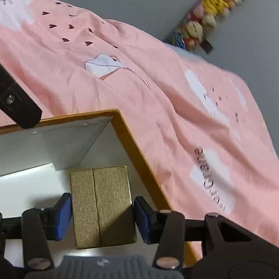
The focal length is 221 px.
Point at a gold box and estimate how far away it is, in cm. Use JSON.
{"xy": [102, 208], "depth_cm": 12.6}
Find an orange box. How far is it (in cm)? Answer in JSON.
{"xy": [128, 142], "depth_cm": 18.8}
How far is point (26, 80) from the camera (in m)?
0.240
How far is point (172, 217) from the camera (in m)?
0.090
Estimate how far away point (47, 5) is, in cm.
36.9
